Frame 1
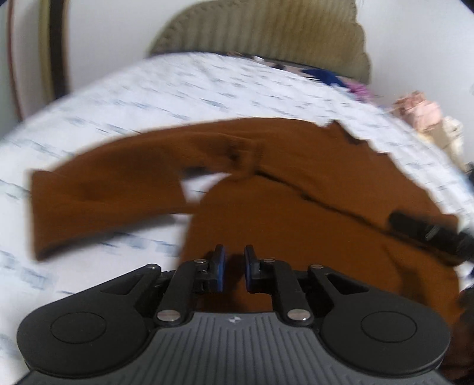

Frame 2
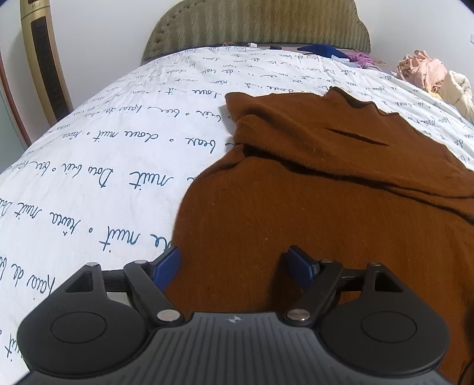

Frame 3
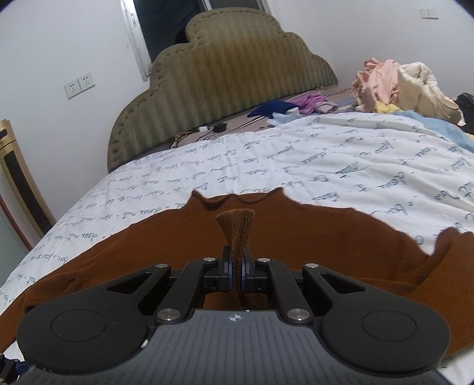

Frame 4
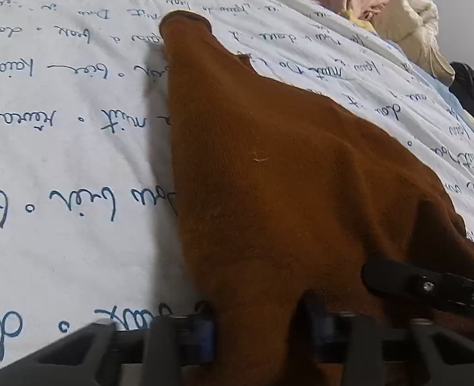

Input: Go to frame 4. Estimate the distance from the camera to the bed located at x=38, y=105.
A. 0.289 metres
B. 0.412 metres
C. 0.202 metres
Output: C. 0.202 metres
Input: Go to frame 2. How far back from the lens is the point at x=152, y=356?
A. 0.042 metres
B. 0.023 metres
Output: A. 0.042 metres
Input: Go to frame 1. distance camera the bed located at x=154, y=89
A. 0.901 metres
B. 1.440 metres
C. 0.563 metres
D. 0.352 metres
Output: D. 0.352 metres
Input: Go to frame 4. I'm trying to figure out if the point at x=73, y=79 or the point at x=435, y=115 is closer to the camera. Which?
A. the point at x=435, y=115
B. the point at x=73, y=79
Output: B. the point at x=73, y=79
